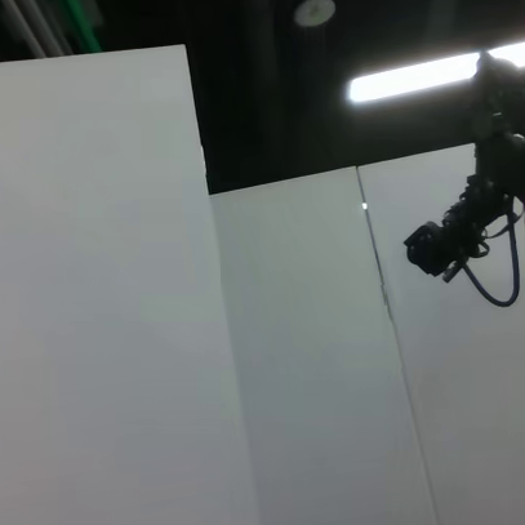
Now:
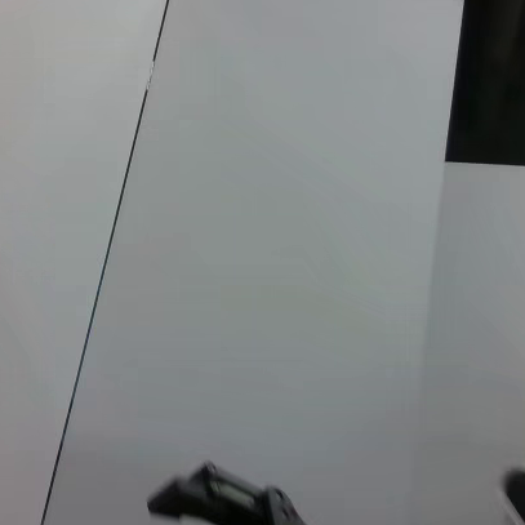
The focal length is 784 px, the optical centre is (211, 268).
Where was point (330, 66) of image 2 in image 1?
[80, 136]
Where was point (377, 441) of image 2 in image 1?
[220, 484]
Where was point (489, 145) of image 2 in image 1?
[284, 158]
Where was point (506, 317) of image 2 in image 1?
[323, 319]
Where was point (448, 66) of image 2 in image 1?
[189, 110]
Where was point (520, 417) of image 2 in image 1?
[362, 407]
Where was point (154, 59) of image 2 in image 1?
out of view
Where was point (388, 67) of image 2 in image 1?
[135, 124]
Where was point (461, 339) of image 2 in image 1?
[290, 352]
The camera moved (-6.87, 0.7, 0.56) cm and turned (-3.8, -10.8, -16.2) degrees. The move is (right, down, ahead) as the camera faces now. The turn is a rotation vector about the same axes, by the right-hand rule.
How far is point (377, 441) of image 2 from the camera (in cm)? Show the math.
In image 1: (220, 484)
Lens distortion: small
With the camera's turn undone = (220, 484) rotated by (3.8, 10.8, 16.2) degrees = (313, 447)
Disparity in x = 313 - 377 = -64 px
Pixels from centre = 313 - 211 = 102 px
Depth = (focal length * move right - pixels from centre * move ahead) / disparity = (784 * (-6.87) - 102 * 0.56) / (-64) = (-5386.08 - 57.12) / (-64) = -5443.2 / (-64) = 85.0 cm
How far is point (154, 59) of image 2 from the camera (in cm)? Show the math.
In image 1: out of view, so can't triangulate
Depth by eye ~ 104.5 cm
